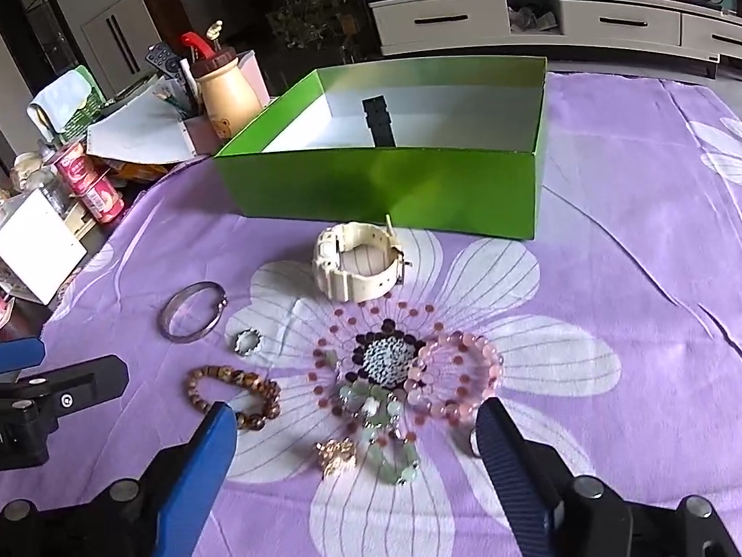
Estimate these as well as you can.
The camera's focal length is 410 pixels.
Which way should I slide the crop box to centre the floral purple cloth near 679,333, right or left?
A) left
B) right
=> B)
Which of the image's two halves, right or left, should you print if you want the part of the floral purple cloth near 679,333 out of the print?
A) right
B) left
=> B)
